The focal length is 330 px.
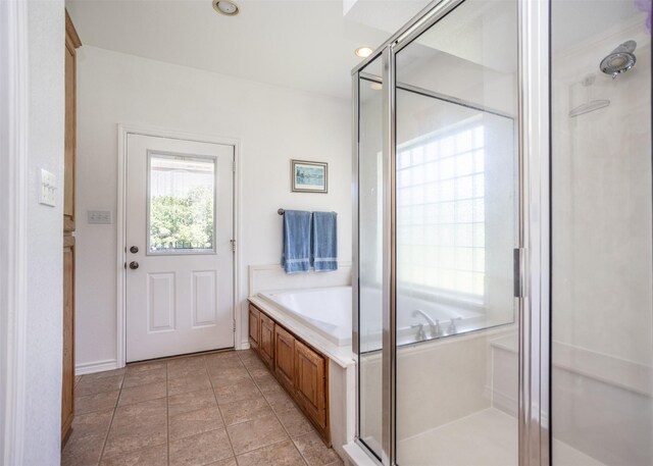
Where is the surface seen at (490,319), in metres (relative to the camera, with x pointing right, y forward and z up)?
(0.65, 1.31, -0.34)

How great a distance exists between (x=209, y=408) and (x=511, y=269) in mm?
1864

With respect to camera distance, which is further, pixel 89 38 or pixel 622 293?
pixel 89 38

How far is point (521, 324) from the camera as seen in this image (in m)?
0.91

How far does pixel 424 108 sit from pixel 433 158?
238 mm

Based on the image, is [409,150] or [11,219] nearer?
[11,219]

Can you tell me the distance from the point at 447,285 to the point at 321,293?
1.91m

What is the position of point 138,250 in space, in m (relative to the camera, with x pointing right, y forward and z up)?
(-1.54, 2.71, -0.14)

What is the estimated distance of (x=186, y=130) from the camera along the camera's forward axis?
2885 millimetres

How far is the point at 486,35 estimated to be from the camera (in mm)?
1196

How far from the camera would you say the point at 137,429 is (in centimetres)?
180

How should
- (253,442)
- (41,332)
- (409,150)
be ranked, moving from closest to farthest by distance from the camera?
(41,332), (409,150), (253,442)

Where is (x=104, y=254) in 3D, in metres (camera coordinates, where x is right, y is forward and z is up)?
(-1.74, 2.60, -0.17)

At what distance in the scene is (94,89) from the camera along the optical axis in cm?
260

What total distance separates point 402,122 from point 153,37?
7.00ft

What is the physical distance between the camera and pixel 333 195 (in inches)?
138

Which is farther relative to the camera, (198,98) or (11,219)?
(198,98)

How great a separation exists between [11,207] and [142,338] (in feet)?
7.31

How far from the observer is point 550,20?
86 cm

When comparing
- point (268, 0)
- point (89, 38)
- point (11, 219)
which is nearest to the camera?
point (11, 219)

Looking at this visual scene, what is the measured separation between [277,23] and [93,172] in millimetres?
1786

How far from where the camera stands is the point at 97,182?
8.48 feet

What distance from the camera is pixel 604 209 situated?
1019 millimetres
